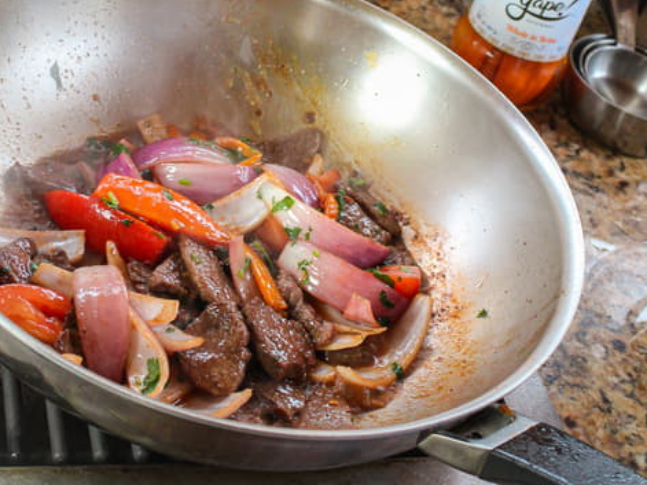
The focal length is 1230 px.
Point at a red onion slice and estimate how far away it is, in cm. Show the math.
Position in the image: (322, 228)
Edge pixels: (260, 193), (379, 261)
Span in pixels = √((379 − 260)² + (261 − 193)²) = 137 px
Physical span ≈ 6.5 cm
Depth = focal length × physical span / span in pixels = 1230 × 6.5 / 137 = 58.4 cm
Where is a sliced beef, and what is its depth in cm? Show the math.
Position in the image: (217, 349)
Edge pixels: (212, 393), (224, 304)
Span in pixels = √((224 − 212)² + (393 − 304)²) = 90 px
Physical span ≈ 3.8 cm
Depth = focal length × physical span / span in pixels = 1230 × 3.8 / 90 = 51.9 cm
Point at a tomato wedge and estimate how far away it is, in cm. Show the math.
Position in the image: (161, 208)
Edge pixels: (100, 180), (230, 238)
Span in pixels = √((230 − 100)² + (238 − 180)²) = 142 px
Physical span ≈ 6.5 cm
Depth = focal length × physical span / span in pixels = 1230 × 6.5 / 142 = 56.3 cm
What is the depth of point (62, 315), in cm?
51.4
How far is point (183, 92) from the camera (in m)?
0.64
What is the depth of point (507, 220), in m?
0.58
